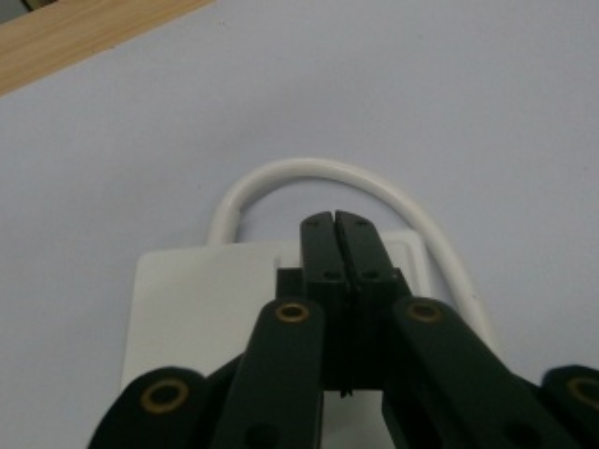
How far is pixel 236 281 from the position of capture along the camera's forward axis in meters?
0.115

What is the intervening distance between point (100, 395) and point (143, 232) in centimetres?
5.8

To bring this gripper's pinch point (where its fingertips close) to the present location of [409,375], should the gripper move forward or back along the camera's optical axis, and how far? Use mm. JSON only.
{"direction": "back", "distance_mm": 48}

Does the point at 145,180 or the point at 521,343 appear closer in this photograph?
the point at 521,343

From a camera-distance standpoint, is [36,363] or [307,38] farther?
[307,38]

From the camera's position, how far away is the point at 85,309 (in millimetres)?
143

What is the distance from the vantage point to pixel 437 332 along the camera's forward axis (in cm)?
6.7

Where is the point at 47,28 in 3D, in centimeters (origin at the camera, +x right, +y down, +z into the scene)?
(-15.7, -12.2, 24.8)

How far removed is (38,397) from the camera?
13.1cm

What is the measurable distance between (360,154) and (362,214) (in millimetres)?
27

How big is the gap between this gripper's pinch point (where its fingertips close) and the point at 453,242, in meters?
0.054

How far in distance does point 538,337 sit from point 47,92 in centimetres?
23.0

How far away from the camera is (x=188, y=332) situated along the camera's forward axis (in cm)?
11.0

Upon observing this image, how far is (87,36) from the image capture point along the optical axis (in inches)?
9.50

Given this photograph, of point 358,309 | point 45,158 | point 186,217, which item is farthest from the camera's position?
point 45,158

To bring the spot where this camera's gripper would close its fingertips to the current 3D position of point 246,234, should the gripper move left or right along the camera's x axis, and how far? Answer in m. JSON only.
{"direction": "left", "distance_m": 0.027}

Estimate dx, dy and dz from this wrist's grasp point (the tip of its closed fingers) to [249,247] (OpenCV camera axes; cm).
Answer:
(-2.2, -0.1, 0.6)

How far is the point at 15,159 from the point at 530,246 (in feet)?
0.693

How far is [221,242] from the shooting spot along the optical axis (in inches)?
5.51

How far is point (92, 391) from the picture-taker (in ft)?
0.426

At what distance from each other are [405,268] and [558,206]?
8.1cm

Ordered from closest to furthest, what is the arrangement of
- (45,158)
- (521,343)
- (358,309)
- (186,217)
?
(358,309) → (521,343) → (186,217) → (45,158)

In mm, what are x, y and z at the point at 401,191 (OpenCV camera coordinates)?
(37, -12, 147)

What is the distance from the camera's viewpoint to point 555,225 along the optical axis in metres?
0.142

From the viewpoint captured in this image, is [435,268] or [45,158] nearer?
[435,268]

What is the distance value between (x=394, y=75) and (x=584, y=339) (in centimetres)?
12.3

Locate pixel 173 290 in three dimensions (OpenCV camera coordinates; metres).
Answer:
(-0.036, 0.019, 0.116)
